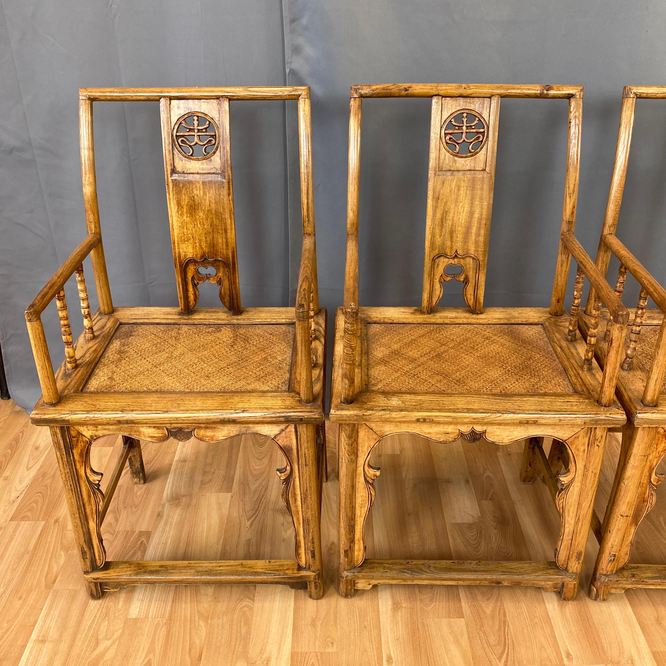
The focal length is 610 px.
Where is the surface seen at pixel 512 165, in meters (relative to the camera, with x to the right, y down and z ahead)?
(0.51, -0.48, 1.75)

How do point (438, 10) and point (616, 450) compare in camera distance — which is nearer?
point (438, 10)

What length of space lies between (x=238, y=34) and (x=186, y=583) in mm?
1406

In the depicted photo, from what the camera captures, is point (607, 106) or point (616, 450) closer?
point (607, 106)

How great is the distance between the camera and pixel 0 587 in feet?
5.05

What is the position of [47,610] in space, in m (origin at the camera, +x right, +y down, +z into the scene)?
(-0.69, 0.67, 1.48)

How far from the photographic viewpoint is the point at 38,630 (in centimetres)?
144

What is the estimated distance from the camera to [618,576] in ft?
4.79

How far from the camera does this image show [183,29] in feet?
5.30

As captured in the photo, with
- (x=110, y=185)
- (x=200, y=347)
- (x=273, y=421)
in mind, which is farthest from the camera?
(x=110, y=185)

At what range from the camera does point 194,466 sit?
1937mm

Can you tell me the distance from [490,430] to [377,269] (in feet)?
2.51

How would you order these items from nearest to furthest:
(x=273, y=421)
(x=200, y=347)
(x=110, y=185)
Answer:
(x=273, y=421), (x=200, y=347), (x=110, y=185)

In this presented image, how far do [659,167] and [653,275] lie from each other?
0.33 metres

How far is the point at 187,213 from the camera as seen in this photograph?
5.07 feet

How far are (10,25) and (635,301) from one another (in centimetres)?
200

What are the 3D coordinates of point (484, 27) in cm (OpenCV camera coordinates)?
(39, -78, 158)

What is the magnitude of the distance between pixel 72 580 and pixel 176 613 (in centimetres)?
30

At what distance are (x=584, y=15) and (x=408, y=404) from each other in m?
1.11

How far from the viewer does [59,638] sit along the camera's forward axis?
4.66 feet

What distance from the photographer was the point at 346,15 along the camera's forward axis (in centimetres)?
157

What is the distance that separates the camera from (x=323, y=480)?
187cm

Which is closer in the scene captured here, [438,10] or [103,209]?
[438,10]
